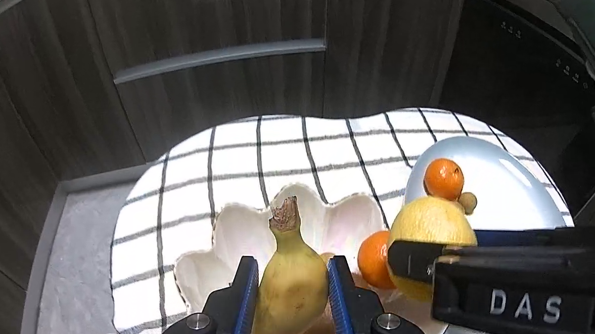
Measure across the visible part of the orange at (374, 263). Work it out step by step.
Actual span ~ 4.0 cm
Edge pixels: (371, 234), (378, 288)
Span in the image = sqrt((378 - 371)**2 + (288 - 234)**2) = 54 px
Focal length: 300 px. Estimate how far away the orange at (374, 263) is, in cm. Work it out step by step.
Depth = focal length * actual span / span in the image = 300 * 4.0 / 54 = 22.2 cm
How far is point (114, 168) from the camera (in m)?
0.92
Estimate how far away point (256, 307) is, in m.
0.11
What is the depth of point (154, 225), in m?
0.31
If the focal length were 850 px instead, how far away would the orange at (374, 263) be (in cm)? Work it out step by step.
Depth = focal length * actual span / span in the image = 850 * 4.0 / 54 = 63.0 cm
